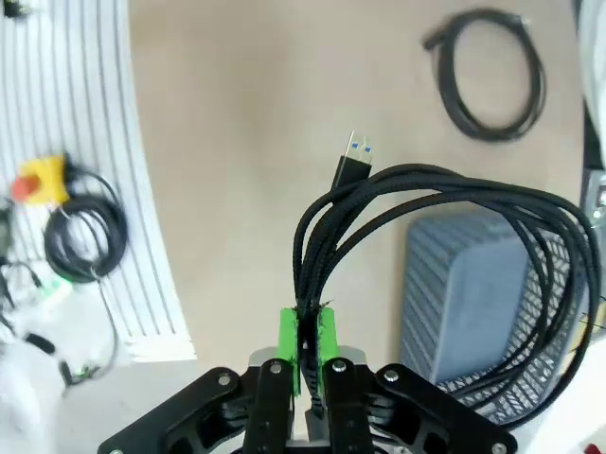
Input: Who is nearer to the camera, the surface at (205,128) or the emergency stop button seen at (38,177)?
A: the surface at (205,128)
B: the emergency stop button seen at (38,177)
Output: A
